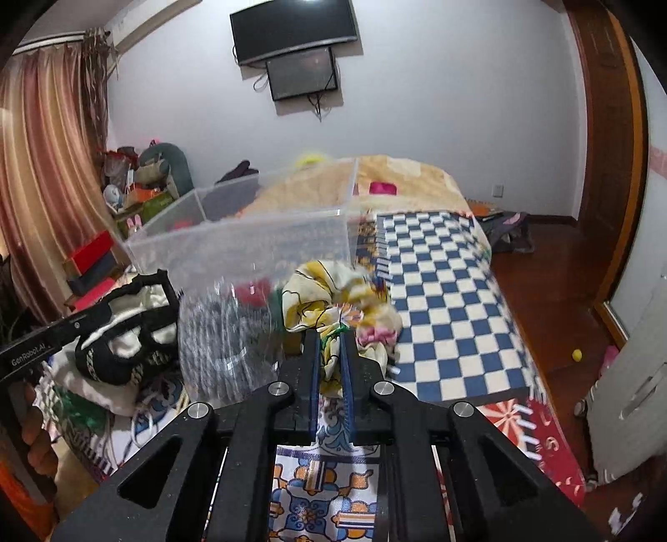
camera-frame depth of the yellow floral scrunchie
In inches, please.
5.6
